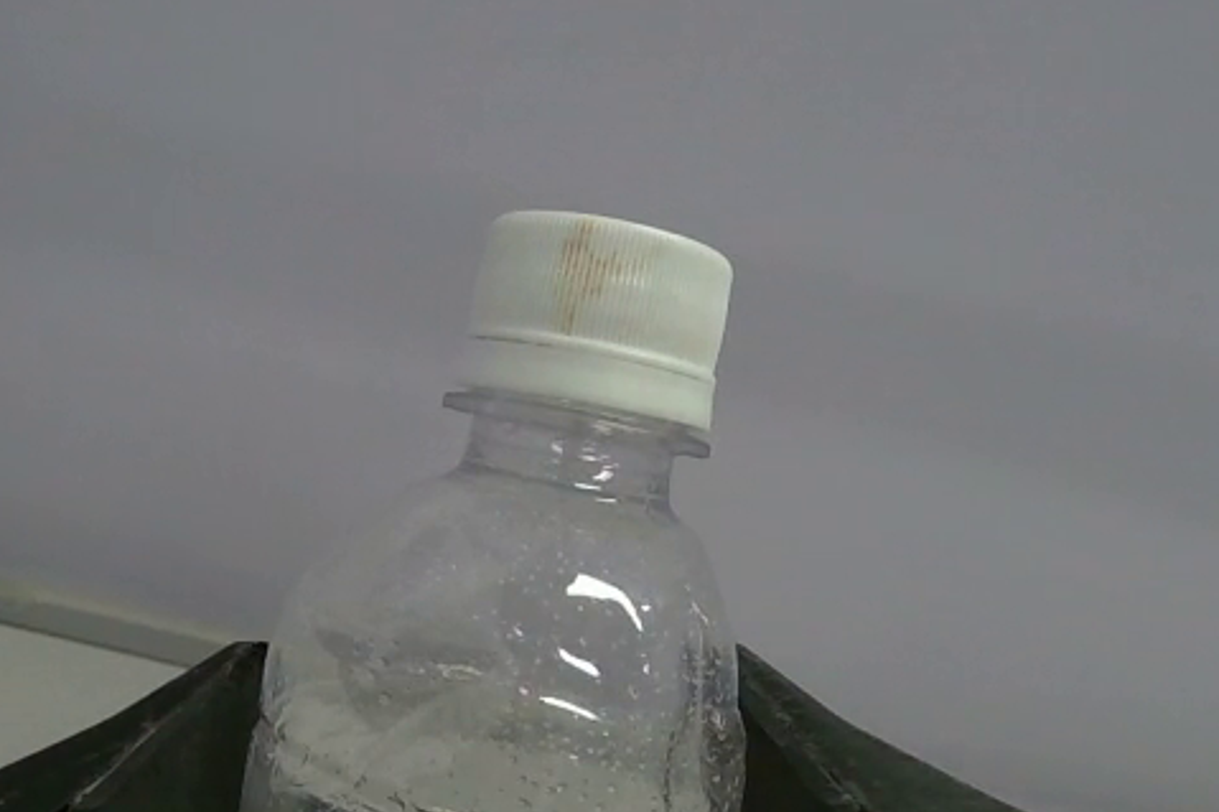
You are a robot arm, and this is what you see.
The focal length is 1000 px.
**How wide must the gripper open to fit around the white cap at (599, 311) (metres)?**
0.020 m

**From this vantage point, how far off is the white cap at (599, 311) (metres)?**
0.107 m

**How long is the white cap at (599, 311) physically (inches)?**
1.1 in

